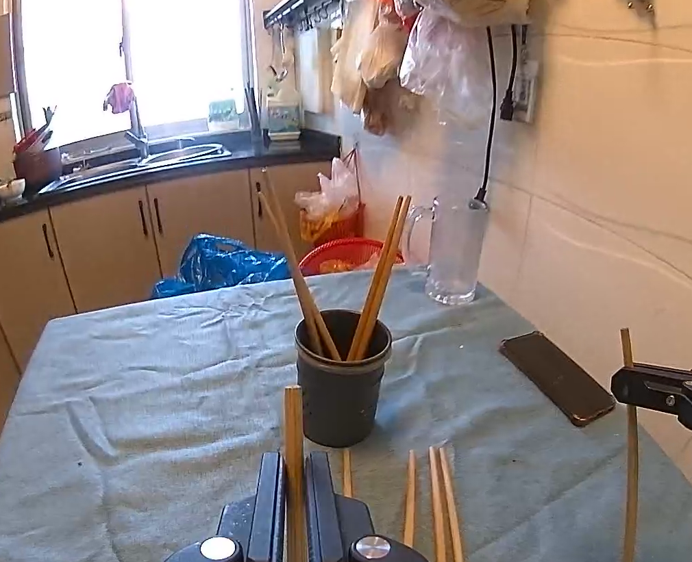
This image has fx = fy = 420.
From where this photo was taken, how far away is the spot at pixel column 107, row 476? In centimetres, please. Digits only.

30.2

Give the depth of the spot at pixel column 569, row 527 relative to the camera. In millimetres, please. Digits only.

279

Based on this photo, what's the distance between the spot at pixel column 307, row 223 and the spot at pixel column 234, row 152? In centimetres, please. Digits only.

45.6

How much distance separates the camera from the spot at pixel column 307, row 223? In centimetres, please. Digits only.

137.2

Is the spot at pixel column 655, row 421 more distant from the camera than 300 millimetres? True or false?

true

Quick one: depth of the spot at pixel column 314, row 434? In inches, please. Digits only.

14.3

